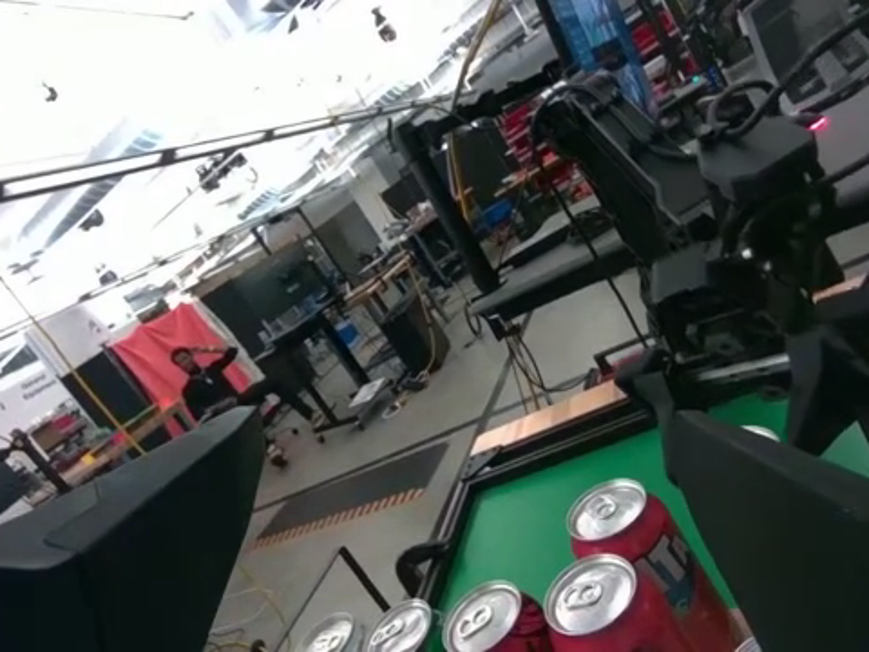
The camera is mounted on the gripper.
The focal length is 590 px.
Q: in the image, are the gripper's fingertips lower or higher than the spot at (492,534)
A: higher
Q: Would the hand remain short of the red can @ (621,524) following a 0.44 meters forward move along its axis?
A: no
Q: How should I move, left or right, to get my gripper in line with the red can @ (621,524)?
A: right
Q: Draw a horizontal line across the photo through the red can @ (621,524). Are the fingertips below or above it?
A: above
